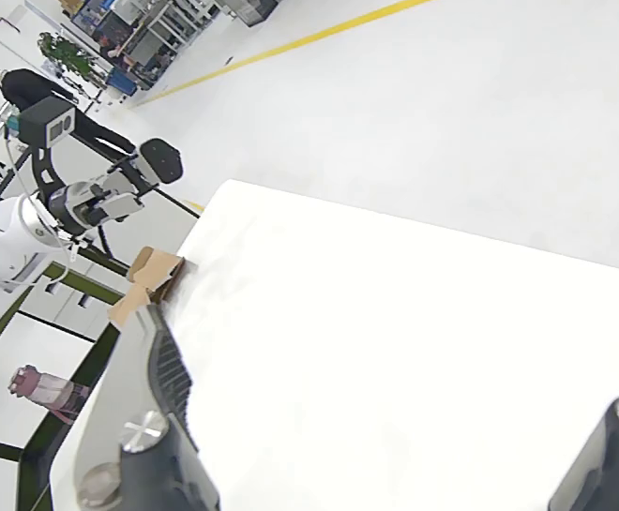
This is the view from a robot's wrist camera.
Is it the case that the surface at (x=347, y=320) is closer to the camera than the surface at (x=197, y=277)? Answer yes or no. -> yes
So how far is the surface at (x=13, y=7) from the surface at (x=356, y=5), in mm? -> 4736 mm
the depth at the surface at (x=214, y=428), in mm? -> 512 mm
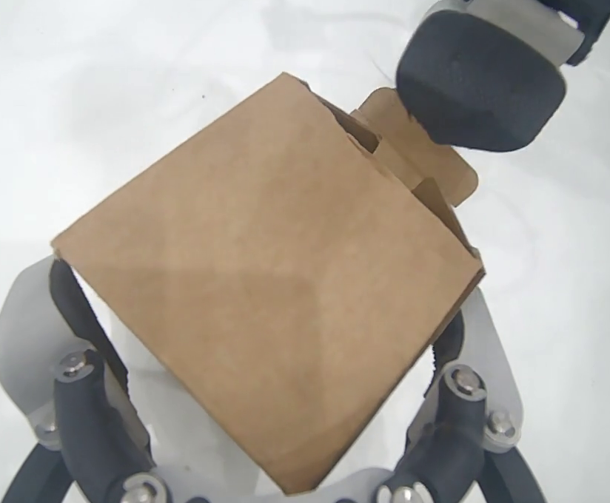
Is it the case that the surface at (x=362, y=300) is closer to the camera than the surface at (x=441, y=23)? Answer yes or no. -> yes
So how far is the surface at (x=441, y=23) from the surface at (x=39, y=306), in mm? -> 150 mm
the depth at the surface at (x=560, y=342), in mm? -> 205 mm
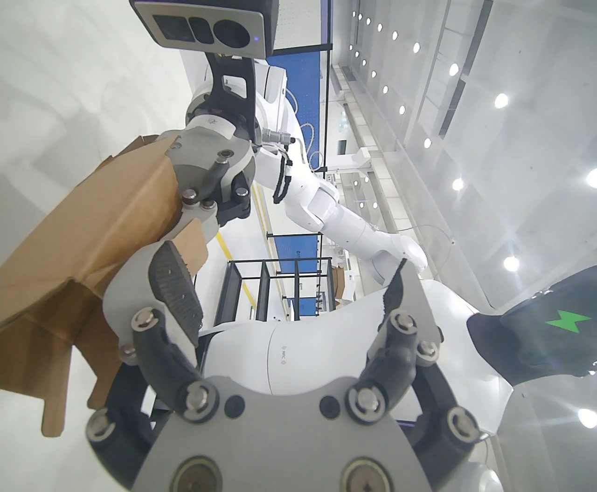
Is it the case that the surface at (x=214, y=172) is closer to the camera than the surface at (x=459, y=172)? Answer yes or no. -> yes
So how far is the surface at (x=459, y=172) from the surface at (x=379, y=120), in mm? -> 2875 mm
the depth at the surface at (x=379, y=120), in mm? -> 5871 mm
